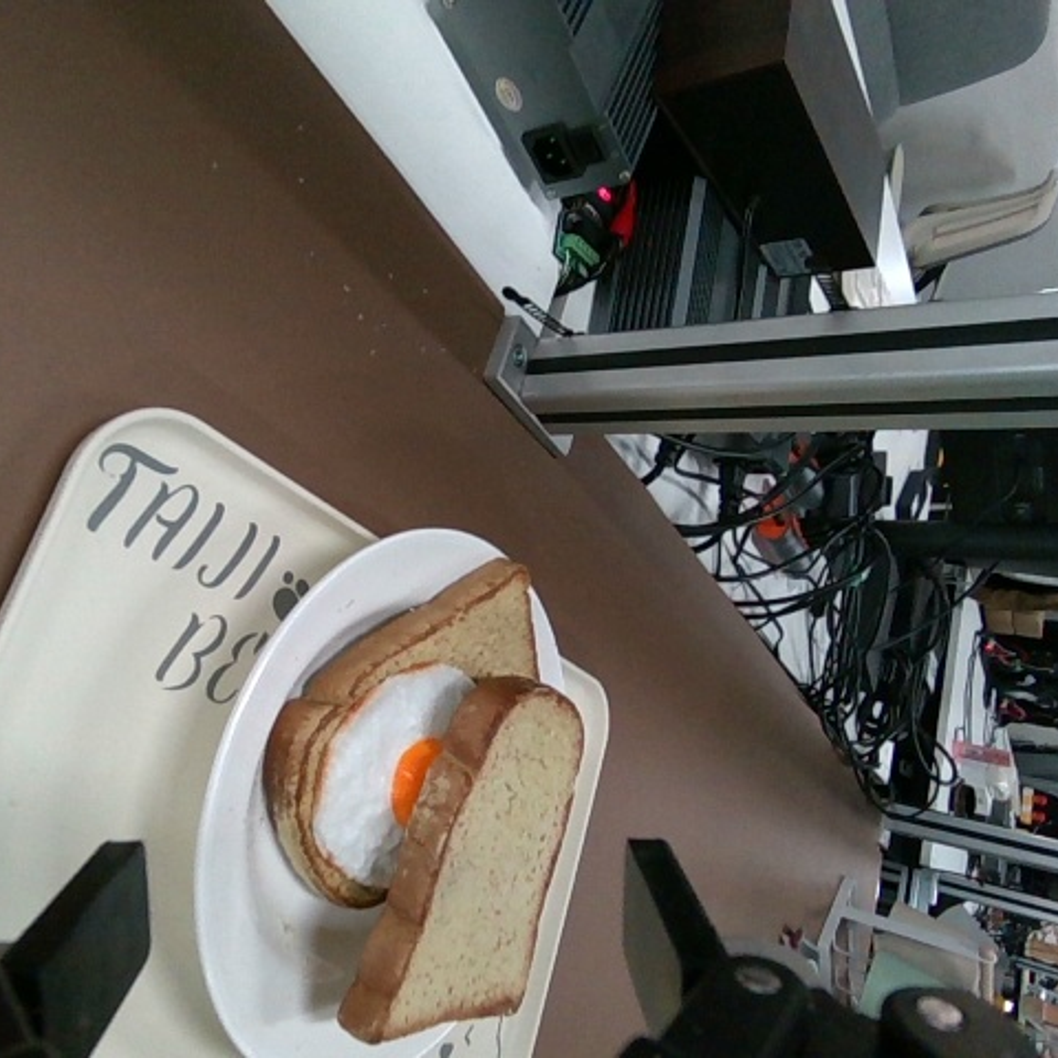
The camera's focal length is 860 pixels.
Prompt: Along whichever side is longest, how long is the fried egg at <382, 750> in inches? Just the number.
Response: 3.2

Prompt: The plate at <281, 948> — depth in inches? Just the number.
Response: 13.4

Prompt: Distance, the tray at <173, 552> to the plate at <281, 948> in inches? Just the number.
Response: 6.6

